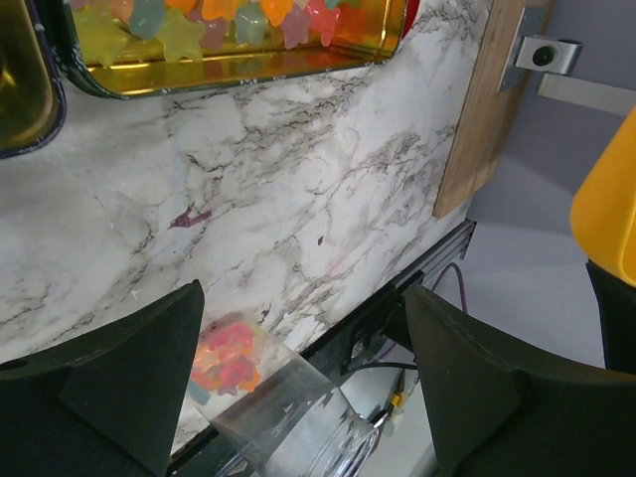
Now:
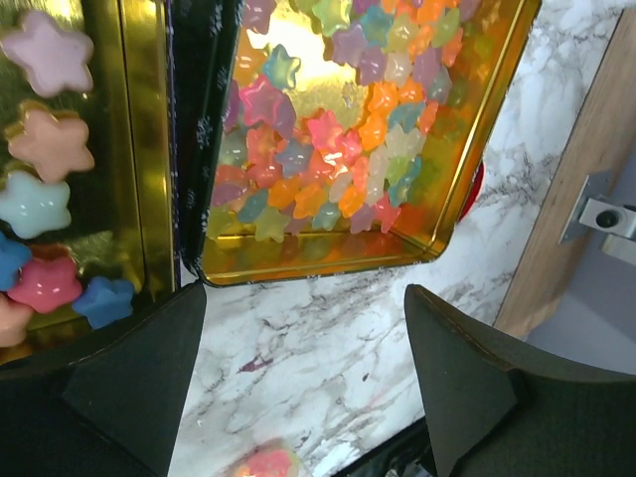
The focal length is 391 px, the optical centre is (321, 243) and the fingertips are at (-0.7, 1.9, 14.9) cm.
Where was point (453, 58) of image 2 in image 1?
out of view
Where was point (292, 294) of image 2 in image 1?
[219, 122]
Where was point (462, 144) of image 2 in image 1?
out of view
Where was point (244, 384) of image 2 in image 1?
[182, 243]
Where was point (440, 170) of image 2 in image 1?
out of view
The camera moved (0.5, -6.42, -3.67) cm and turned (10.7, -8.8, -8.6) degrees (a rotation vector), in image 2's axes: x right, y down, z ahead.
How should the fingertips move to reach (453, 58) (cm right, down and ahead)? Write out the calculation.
In image 1: out of view, so can't triangulate
Depth by eye ≈ 23.3 cm
Right of the camera ≈ 8.0 cm
Down from the camera ≈ -11.2 cm
From the fingertips = (right, down, depth) - fingertips = (8.0, -11.2, 23.3) - (-0.7, 1.9, 14.9) = (8.7, -13.1, 8.4) cm
Would closing now pinch that exact spot? no
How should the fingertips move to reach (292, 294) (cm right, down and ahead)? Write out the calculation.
In image 1: (219, 122)
Lens distortion: small
With the camera's turn undone = (219, 122) rotated by (-10.7, 8.8, 8.6) degrees = (296, 192)
Shift in y = 192 - 294 = -102 px
Pixels from centre = 192 - 243 = -51 px
Depth = (focal length × move down - pixels from centre × move ahead) / shift = (391 × (-6.42) - (-51) × (-3.67)) / (-102) = (-2510.22 - 187.17) / (-102) = -2697.39 / (-102) = 26.4 cm
Right of the camera = (x - centre x) × depth / focal length = (292 - 321) × 26.4 / 391 = -2.0 cm
Down from the camera = (y - centre y) × depth / focal length = (294 - 243) × 26.4 / 391 = 3.4 cm
From the fingertips = (right, down, depth) - fingertips = (-2.0, 3.4, 26.4) - (-0.7, 1.9, 14.9) = (-1.3, 1.5, 11.5) cm
Would closing now pinch that exact spot? no
